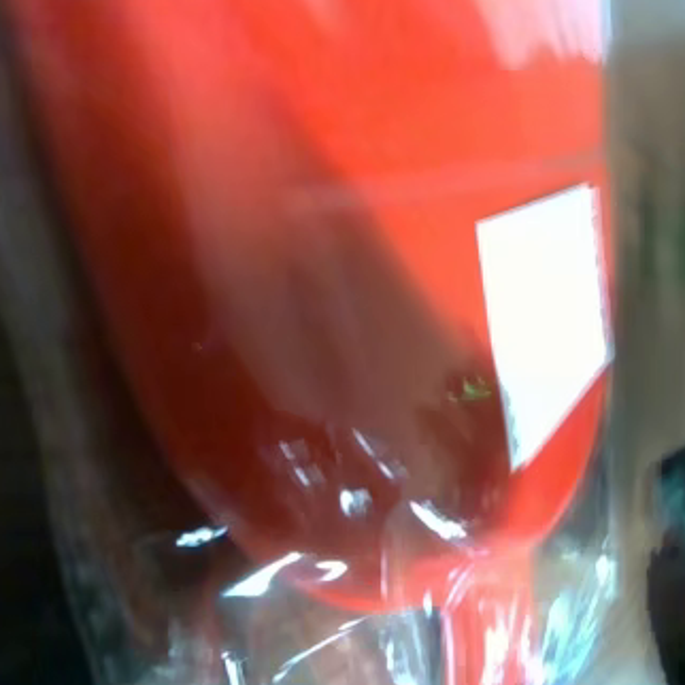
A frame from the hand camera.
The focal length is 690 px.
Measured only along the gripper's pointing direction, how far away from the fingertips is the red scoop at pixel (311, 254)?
Depth-wise, along the approach, the red scoop at pixel (311, 254) lies in front of the fingers by 5.8 cm.
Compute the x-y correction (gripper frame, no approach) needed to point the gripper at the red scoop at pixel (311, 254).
To center the red scoop at pixel (311, 254) on the tool axis, the gripper moves 2.6 cm left and 2.3 cm up.
